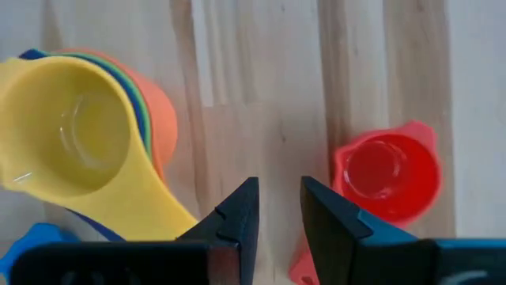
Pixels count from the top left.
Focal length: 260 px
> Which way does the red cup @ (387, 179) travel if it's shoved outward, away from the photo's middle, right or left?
right
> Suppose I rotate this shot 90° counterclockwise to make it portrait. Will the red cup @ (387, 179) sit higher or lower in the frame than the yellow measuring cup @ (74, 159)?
higher
